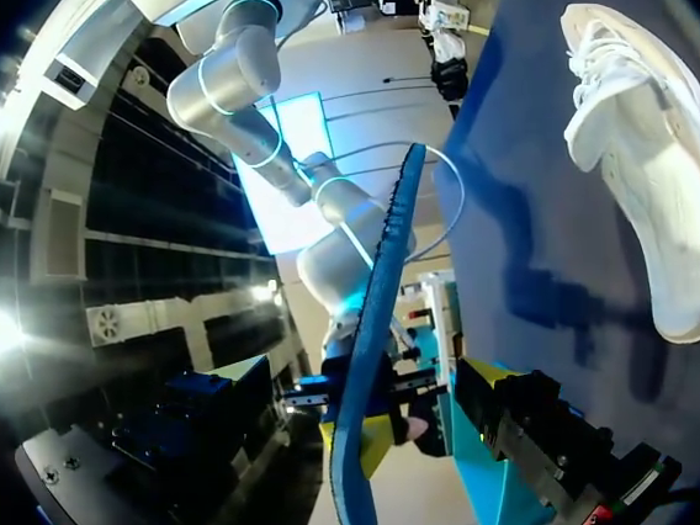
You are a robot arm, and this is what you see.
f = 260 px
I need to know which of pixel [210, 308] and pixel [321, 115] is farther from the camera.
Pixel [210, 308].

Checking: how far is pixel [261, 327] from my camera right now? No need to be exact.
About 5.1 metres.

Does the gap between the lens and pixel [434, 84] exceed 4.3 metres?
No.

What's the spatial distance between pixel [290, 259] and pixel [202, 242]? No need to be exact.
About 2.6 metres.

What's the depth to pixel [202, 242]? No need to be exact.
About 3.9 metres.

